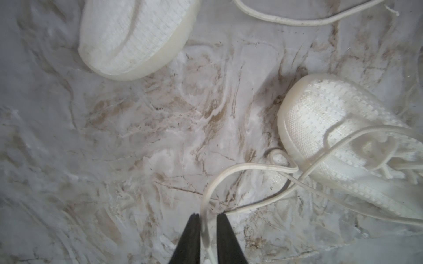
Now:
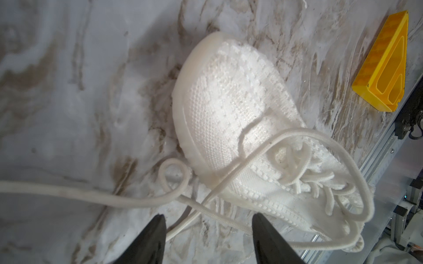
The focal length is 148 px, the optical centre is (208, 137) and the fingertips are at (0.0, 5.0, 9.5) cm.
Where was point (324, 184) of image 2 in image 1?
[421, 172]
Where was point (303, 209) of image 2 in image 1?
[407, 198]
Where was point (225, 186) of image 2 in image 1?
[314, 166]
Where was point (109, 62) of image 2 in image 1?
[245, 103]
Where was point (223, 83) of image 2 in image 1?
[309, 105]
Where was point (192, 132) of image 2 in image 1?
[290, 134]
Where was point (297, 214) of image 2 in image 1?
[399, 202]
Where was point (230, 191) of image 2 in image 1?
[319, 172]
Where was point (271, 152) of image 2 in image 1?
[358, 145]
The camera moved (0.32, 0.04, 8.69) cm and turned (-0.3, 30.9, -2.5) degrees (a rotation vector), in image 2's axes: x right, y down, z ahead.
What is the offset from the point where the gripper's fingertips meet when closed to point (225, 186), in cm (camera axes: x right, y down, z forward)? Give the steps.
In image 1: (314, 166)
Lens distortion: small
Corrected for the turn = (314, 166) rotated by (0.3, -30.9, 2.5) degrees = (219, 162)
Parallax in y = 162 - 186 = -24 px
Pixels from centre = 162 - 137 = 25 px
Depth = (focal length × move down - pixels from centre × move ahead) / parallax = (148 × 0.04 - 25 × 8.69) / (-24) = (5.92 - 217.25) / (-24) = -211.33 / (-24) = 8.8 cm
Right of the camera ≈ 1.0 cm
Down from the camera ≈ 2.7 cm
From the fingertips = (right, down, depth) - fingertips = (1.0, 2.7, 8.8) - (0.0, 5.0, 9.5) = (1.0, -2.3, -0.7) cm
Between the fingers? no
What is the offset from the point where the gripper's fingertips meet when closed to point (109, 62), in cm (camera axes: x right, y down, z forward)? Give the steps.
In image 1: (245, 103)
Lens distortion: small
Corrected for the turn = (245, 103) rotated by (0.3, -30.9, 2.5) degrees = (165, 102)
Parallax in x = 165 - 109 = 56 px
Pixels from centre = 165 - 208 = -43 px
Depth = (focal length × move right - pixels from centre × move ahead) / parallax = (148 × 0.32 - (-43) × 8.69) / 56 = (47.36 - (-373.67)) / 56 = 421.03 / 56 = 7.5 cm
Right of the camera ≈ -5.0 cm
Down from the camera ≈ -3.6 cm
From the fingertips = (right, down, depth) - fingertips = (-5.0, -3.6, 7.5) - (0.0, 5.0, 9.5) = (-5.0, -8.6, -2.0) cm
Between the fingers? no
